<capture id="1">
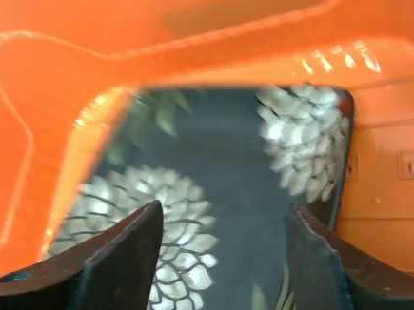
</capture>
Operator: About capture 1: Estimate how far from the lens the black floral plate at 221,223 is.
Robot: Depth: 9.7 in.
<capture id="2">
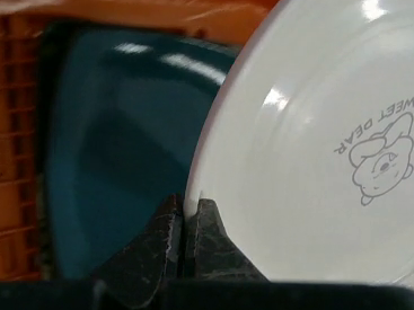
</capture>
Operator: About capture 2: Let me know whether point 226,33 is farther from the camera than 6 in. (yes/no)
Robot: yes
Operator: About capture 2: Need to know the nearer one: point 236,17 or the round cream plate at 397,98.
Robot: The round cream plate at 397,98 is closest.
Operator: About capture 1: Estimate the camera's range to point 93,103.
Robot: About 15.6 in.
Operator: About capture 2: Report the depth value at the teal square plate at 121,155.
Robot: It's about 11.0 in away.
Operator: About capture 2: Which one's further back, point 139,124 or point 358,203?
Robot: The farther one is point 139,124.
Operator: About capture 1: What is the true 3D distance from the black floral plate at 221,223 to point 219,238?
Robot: approx 0.4 in
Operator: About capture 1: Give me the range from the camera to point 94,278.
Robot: Looks like 3.2 in.
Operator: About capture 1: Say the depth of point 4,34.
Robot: Close to 12.7 in.
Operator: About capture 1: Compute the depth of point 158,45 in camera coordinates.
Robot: Somewhere near 12.8 in.
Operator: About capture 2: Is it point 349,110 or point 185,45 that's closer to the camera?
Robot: That would be point 349,110.
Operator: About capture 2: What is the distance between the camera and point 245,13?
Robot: 15.2 in, roughly.
